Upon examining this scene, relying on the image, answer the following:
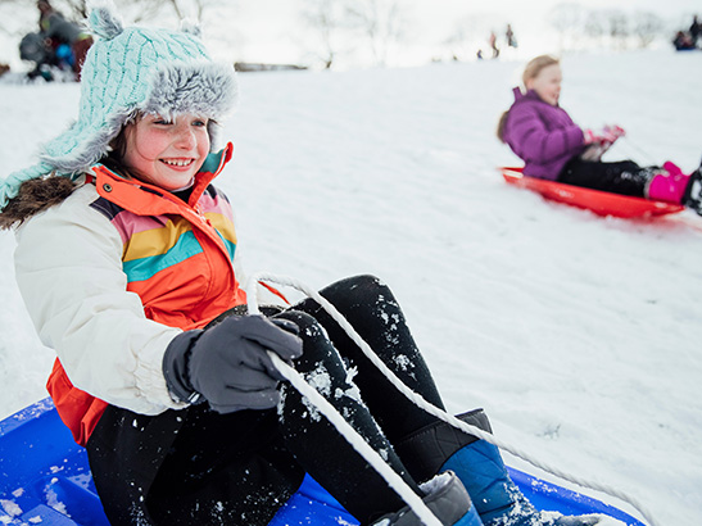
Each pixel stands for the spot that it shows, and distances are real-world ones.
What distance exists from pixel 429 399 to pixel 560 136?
3124mm

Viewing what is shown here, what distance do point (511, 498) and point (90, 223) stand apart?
1115mm

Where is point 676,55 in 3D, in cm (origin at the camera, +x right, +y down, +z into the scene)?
(713, -453, 1181)

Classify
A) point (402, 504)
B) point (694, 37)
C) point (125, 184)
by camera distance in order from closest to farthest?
point (402, 504)
point (125, 184)
point (694, 37)

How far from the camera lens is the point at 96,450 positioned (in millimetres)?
1222

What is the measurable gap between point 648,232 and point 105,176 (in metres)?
3.36

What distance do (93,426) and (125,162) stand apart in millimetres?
663

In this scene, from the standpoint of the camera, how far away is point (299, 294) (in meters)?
2.68

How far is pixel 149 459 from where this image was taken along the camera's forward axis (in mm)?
1114

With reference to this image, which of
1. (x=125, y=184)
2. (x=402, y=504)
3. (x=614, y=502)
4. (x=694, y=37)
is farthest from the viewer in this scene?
(x=694, y=37)

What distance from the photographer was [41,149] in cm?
142

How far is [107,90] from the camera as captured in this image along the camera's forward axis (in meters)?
1.34

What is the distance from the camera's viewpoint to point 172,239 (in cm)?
138

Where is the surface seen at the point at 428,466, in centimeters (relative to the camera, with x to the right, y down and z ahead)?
(17, 46, 123)

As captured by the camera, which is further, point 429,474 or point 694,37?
point 694,37

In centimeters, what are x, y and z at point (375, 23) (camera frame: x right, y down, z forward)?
(156, -1528, 3485)

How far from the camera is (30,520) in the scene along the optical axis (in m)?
1.19

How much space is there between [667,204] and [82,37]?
35.7ft

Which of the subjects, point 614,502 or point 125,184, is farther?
point 614,502

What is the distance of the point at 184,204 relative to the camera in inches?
55.4

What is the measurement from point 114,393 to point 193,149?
27.0 inches

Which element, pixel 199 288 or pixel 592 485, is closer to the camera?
pixel 592 485

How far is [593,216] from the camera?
12.4 feet
